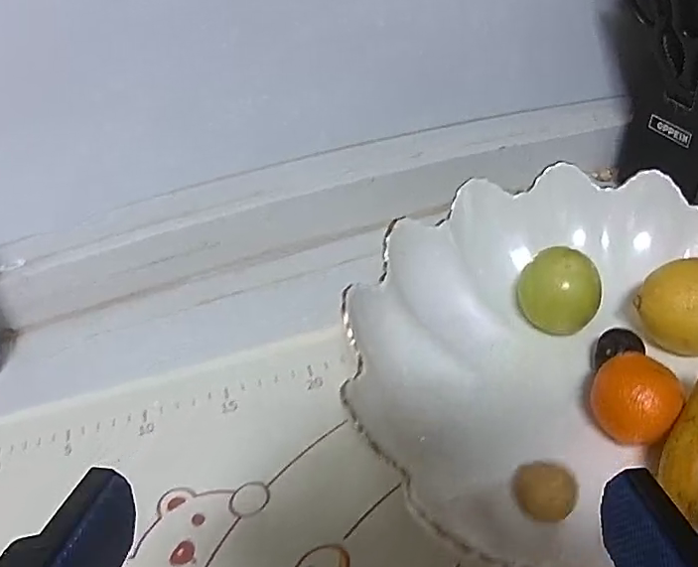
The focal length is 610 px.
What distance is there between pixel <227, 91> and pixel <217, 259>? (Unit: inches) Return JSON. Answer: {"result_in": 4.7}
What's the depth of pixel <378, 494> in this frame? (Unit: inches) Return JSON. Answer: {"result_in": 11.0}
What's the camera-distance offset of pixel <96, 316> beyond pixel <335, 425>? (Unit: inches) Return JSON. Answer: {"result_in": 3.6}
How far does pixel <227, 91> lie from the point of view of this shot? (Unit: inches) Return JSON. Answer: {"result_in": 14.9}
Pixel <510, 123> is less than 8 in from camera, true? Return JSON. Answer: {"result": false}
